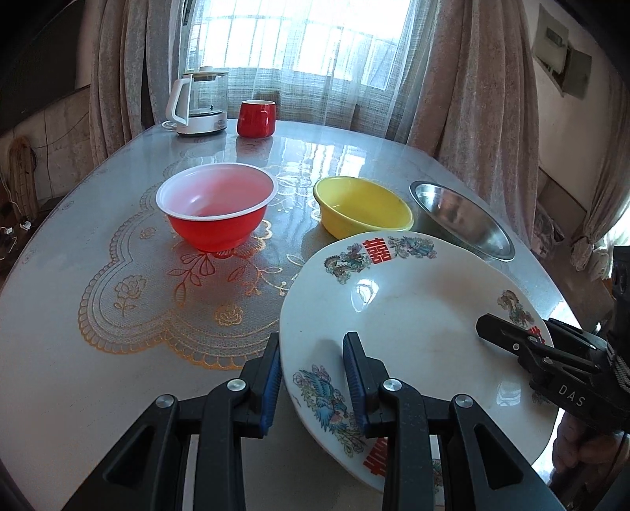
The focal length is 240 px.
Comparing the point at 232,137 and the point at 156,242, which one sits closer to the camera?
the point at 156,242

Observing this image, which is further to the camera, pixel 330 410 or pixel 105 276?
pixel 105 276

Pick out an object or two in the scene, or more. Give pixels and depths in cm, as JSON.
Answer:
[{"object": "white kettle", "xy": [199, 103], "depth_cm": 64.7}, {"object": "big dragon-and-phoenix plate", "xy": [414, 315], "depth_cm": 16.9}, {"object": "red mug", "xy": [255, 118], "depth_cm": 43.7}]

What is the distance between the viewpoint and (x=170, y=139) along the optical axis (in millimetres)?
437

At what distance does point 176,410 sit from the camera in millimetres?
62

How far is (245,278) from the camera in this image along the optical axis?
20.1 centimetres

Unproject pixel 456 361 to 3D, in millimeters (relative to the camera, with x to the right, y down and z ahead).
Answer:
(105, 63, 146)

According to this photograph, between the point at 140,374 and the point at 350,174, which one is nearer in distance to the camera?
the point at 140,374

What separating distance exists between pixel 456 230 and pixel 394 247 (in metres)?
0.209

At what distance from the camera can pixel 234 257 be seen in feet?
0.707

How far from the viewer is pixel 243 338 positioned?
6.40 inches

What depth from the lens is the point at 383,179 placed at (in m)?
0.429

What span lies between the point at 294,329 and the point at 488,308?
16.3 centimetres

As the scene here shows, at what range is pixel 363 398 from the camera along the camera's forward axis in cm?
7.3

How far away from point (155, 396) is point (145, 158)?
447 mm

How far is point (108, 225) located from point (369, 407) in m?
0.322

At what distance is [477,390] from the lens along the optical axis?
0.129 metres

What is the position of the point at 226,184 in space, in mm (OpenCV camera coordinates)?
(-95, -99, 241)
